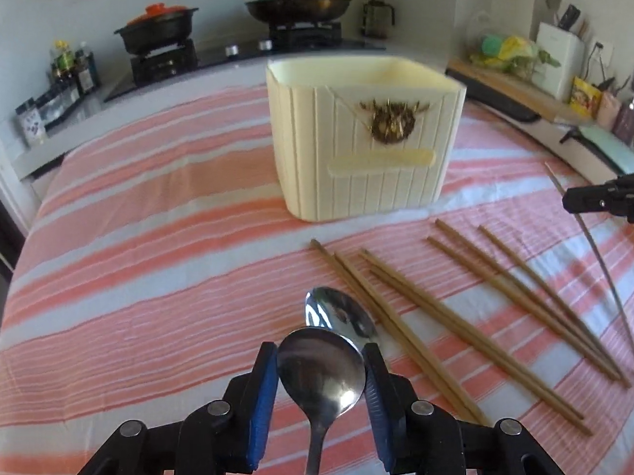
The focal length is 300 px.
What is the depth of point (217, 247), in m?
0.25
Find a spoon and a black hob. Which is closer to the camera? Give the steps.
Spoon: at (329, 307), depth ≈ 18.4 cm
Black hob: at (300, 38), depth ≈ 67.3 cm
Depths: 18.4 < 67.3
Closer: spoon
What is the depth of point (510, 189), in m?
0.31
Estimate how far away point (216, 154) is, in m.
0.35
